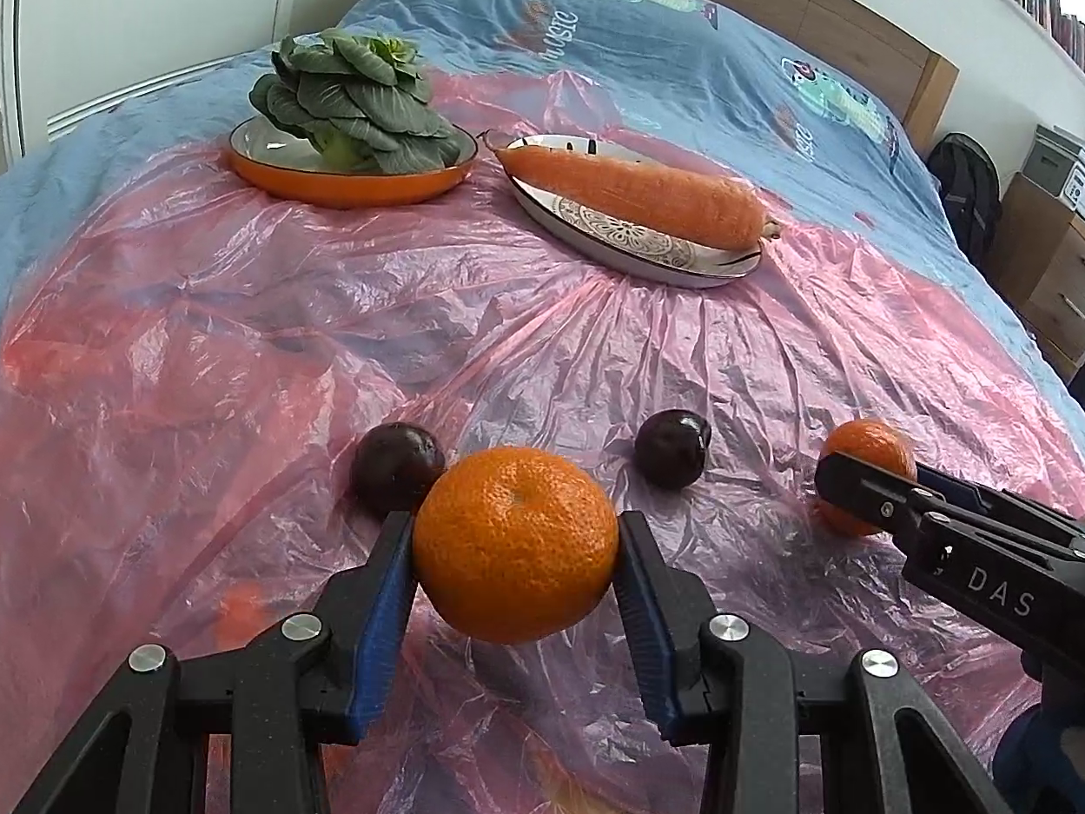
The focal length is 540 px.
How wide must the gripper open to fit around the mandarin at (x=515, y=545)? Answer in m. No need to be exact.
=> About 0.04 m.
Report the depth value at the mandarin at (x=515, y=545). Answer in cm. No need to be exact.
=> About 10 cm.
